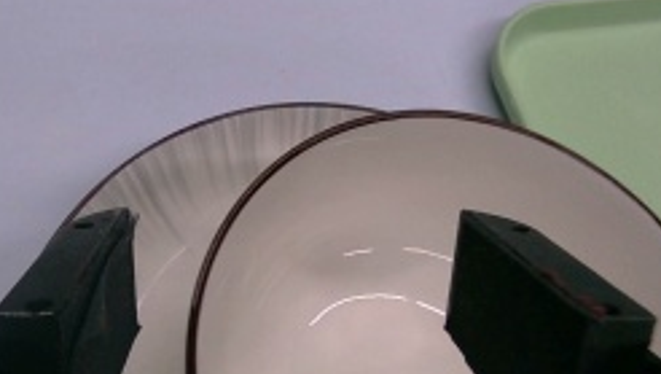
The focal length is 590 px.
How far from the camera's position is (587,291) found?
0.083 meters

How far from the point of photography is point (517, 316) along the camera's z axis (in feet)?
0.300

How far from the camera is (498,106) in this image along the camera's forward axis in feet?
1.200

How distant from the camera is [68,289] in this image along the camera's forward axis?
0.232 ft

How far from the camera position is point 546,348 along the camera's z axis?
84 millimetres

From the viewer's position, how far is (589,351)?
7.7cm

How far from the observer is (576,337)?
7.9cm

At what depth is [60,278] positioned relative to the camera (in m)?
0.073
